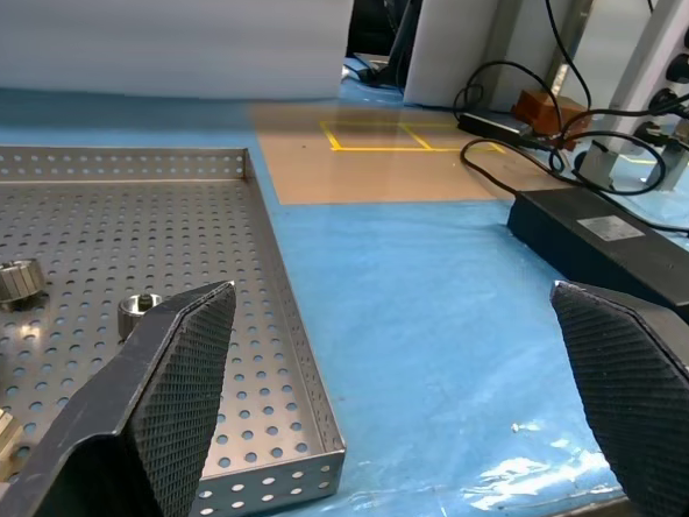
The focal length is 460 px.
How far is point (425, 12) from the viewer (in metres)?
0.814

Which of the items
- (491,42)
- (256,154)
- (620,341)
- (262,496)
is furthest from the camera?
(491,42)

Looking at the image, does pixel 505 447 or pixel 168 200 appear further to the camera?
pixel 168 200

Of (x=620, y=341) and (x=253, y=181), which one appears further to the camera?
(x=253, y=181)

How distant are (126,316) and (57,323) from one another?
0.069 m

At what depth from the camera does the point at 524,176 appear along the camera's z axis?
26.95 inches

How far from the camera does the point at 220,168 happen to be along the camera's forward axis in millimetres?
531

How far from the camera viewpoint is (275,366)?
315 millimetres

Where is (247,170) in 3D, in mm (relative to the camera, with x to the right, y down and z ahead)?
(-114, -102, 531)

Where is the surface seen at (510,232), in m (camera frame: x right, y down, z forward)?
(0.192, -0.030, 0.534)

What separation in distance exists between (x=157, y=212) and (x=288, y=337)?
8.57 inches

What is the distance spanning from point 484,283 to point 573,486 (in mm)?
199

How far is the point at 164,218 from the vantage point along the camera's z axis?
0.453 metres

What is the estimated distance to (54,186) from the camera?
1.540 ft

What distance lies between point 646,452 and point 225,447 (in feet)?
0.782

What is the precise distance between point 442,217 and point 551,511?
0.338m

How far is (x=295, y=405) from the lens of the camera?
29.2 centimetres

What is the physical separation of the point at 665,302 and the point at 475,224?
0.207 metres

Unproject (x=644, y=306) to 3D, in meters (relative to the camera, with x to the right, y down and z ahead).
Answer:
(0.052, 0.008, 0.080)

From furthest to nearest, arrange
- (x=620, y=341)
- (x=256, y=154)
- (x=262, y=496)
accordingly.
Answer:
1. (x=256, y=154)
2. (x=262, y=496)
3. (x=620, y=341)

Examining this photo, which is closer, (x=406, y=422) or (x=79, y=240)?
(x=406, y=422)

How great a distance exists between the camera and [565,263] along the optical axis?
0.470 metres

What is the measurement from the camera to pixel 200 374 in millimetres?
81
